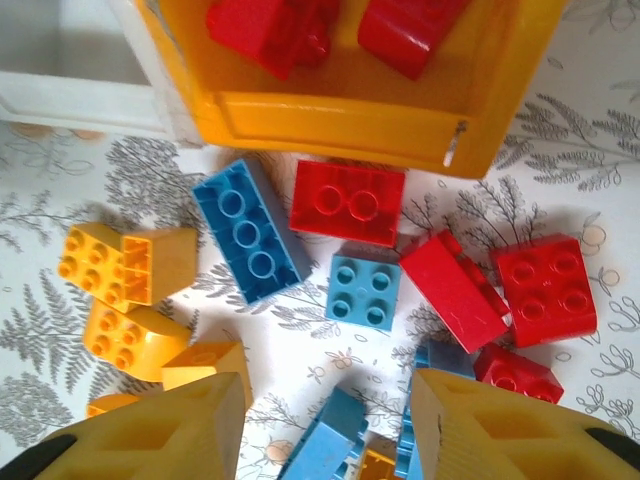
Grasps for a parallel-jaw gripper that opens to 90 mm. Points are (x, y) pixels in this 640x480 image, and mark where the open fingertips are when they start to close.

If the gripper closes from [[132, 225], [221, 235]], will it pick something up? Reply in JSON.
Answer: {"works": true}

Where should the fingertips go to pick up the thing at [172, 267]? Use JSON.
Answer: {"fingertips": [[137, 199], [220, 312]]}

